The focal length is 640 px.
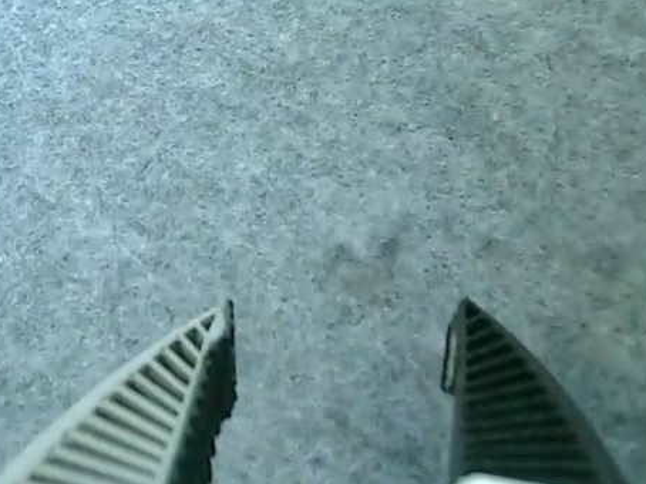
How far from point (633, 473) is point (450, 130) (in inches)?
4.00

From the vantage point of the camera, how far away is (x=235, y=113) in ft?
0.692

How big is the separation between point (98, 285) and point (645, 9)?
0.189 metres

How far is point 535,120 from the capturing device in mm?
191

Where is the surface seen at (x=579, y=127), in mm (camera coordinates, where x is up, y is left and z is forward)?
(33, -74, 188)

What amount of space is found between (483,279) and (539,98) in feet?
0.197

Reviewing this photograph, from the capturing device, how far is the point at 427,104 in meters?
0.200

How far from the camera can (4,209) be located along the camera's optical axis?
21.3 cm

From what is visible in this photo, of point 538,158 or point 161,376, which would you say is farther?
point 538,158

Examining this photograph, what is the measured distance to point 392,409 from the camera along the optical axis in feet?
0.557

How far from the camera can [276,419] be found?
173 mm

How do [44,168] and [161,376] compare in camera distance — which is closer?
[161,376]

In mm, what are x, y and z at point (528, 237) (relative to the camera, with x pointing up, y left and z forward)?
(1, -56, 178)

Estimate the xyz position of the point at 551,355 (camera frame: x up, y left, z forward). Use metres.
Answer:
(-0.028, -0.057, 0.166)

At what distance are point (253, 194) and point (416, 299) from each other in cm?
6.0

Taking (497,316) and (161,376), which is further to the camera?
(497,316)

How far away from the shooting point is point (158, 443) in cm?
9.0

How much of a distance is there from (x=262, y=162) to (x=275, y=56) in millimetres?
42

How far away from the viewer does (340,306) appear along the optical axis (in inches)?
7.12

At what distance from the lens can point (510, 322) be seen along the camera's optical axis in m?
0.171

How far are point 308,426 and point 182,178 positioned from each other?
8.7cm
